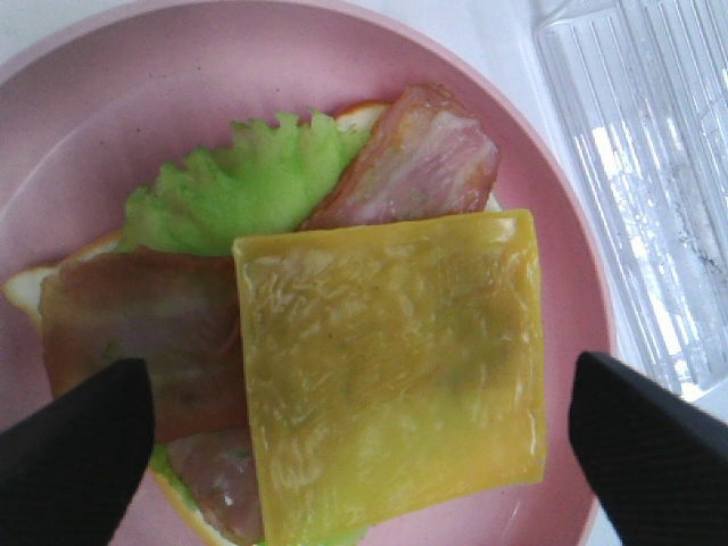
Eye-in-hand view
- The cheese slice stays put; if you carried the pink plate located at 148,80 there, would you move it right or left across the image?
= right
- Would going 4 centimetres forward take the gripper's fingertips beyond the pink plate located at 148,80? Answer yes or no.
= No
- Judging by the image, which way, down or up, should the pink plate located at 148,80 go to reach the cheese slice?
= down
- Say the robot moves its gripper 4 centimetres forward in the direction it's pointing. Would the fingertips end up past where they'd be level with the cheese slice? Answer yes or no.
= Yes
